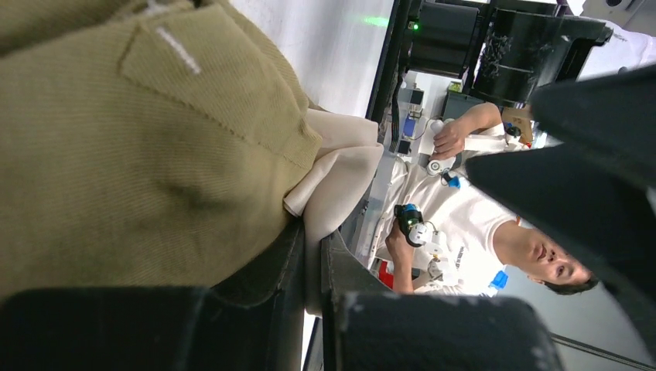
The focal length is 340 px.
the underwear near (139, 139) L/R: Left.
